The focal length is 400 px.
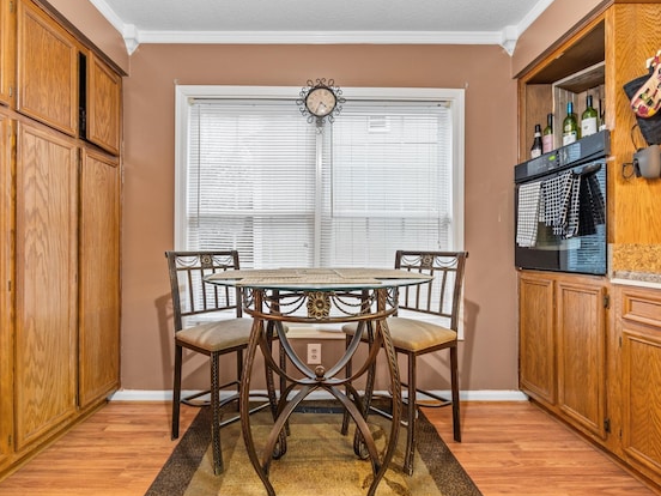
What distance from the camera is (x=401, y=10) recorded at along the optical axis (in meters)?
2.44

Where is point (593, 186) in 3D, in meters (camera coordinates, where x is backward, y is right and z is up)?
(-2.01, 1.28, 0.30)

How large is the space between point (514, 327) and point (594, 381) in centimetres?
73

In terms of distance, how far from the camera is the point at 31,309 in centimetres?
181

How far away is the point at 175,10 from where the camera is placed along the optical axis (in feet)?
7.83

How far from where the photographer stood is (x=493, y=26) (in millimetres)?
2646

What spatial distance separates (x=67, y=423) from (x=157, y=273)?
97cm

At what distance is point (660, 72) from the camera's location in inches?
70.8

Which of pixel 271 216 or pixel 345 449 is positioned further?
pixel 271 216

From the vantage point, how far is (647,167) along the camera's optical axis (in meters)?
1.83

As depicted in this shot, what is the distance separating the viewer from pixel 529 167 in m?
2.52

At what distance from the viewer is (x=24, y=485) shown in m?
1.69

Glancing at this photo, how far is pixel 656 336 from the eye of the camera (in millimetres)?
1693

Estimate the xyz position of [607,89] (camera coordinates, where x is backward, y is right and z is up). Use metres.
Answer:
(-1.95, 1.31, 0.75)

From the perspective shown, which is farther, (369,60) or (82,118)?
(369,60)

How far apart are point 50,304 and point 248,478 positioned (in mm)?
1276

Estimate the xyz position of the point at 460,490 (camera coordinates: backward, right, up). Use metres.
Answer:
(-1.69, 0.54, -1.01)

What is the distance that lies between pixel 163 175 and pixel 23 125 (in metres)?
0.95

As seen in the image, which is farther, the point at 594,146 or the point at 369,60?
the point at 369,60

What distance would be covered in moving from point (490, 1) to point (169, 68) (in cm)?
205

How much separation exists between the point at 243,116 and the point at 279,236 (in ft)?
2.80
